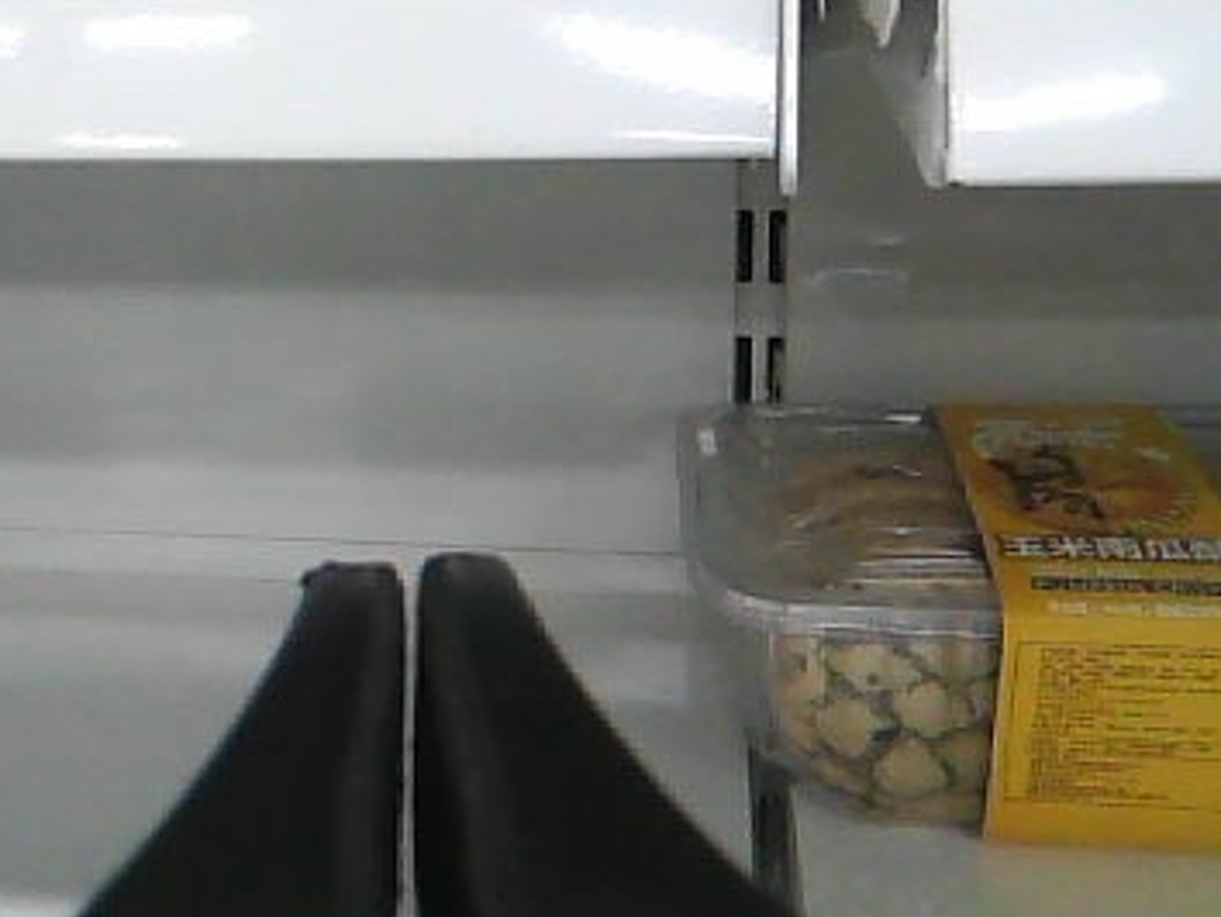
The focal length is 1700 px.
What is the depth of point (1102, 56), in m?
0.224
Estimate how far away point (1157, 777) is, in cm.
48.6
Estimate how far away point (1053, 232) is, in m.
0.603
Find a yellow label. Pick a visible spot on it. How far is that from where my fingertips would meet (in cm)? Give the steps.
Where the fingertips would meet: pixel (399, 680), depth: about 12.0 cm
Yellow label: pixel (1143, 622), depth: about 46.3 cm
Forward = object depth - fingertip depth = 46.3 - 12.0 = 34.3 cm
Right of the fingertips: about 20.1 cm
Down from the fingertips: about 6.9 cm
Total distance = sqrt(forward^2 + right^2 + down^2) = sqrt(34.3^2 + 20.1^2 + 6.9^2) = 40.3 cm
